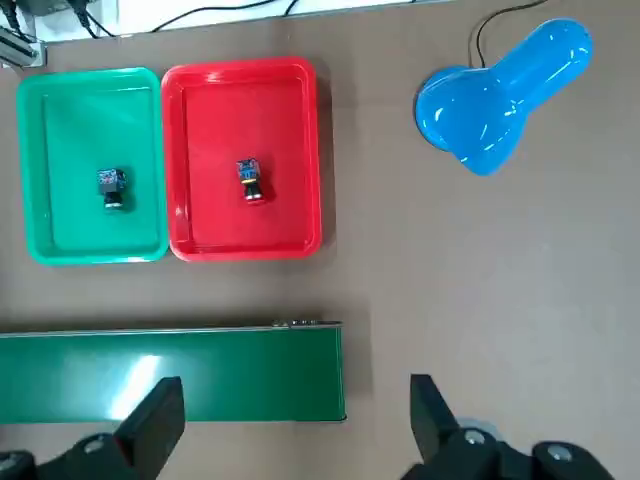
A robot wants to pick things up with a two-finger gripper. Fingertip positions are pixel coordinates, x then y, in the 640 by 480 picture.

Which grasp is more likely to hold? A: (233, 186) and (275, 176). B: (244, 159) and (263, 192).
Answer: A

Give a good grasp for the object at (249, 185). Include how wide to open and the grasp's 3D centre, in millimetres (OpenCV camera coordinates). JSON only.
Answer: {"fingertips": [[239, 185], [268, 178]], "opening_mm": 52, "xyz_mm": [-115, -102, 665]}

